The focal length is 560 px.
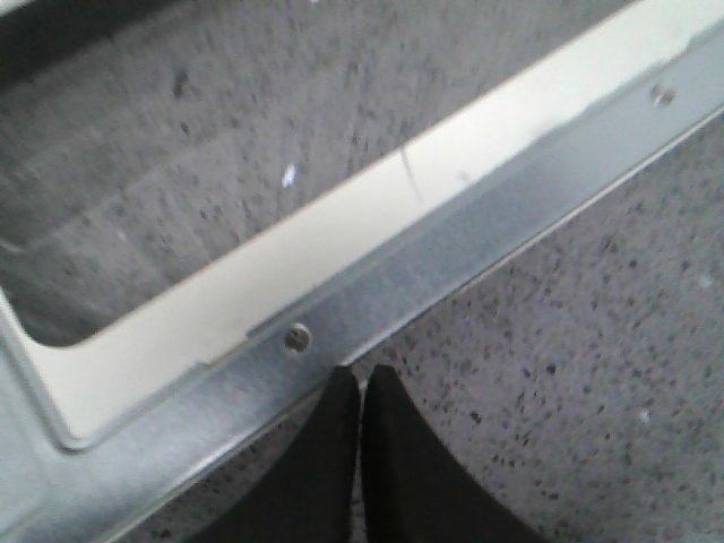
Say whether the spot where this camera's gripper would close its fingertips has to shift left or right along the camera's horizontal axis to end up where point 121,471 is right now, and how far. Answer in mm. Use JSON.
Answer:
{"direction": "left", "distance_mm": 51}

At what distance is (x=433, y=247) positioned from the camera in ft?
0.457

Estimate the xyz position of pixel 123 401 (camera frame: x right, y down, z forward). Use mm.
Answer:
(-53, 34, 125)

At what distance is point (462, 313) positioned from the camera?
0.550ft

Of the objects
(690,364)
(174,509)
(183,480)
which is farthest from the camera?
(690,364)

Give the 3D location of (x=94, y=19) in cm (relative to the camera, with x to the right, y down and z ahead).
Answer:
(-9.1, -7.7, 19.0)

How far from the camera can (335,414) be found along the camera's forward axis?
9.0 centimetres

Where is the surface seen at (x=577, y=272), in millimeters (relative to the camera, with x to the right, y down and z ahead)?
(67, 7, 174)

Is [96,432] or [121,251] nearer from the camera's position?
[96,432]

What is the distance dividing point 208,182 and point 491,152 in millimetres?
88

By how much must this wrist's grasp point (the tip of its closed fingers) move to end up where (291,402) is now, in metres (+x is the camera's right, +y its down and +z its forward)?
(-0.016, 0.002, 0.010)

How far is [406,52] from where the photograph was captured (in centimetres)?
19.5

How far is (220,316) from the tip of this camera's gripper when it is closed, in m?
0.041

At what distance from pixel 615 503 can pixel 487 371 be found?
48mm

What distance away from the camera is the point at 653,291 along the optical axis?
0.570 feet

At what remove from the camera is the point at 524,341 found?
16.7 cm

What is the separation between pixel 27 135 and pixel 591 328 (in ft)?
0.606

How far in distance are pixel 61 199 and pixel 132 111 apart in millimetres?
36

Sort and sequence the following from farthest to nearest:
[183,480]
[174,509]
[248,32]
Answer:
[248,32], [174,509], [183,480]

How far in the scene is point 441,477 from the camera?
7.4cm

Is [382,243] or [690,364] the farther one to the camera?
[690,364]

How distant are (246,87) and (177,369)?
0.101 meters

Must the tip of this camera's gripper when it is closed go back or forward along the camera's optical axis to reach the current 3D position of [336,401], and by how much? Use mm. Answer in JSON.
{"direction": "back", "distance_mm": 21}

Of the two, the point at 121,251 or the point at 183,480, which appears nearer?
the point at 183,480

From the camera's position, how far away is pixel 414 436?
8.5 cm

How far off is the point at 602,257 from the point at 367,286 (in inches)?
3.34

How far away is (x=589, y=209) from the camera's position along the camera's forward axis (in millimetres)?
181
